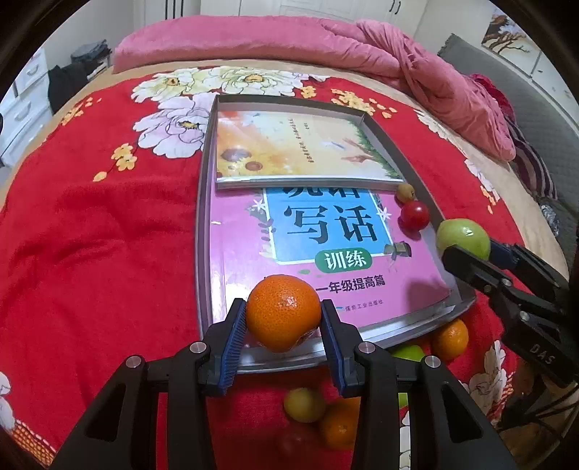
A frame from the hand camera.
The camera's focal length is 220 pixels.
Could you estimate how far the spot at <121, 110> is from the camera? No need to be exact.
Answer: 22 cm
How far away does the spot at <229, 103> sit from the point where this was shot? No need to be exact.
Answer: 24 cm
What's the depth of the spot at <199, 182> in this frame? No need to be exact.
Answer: 15 cm
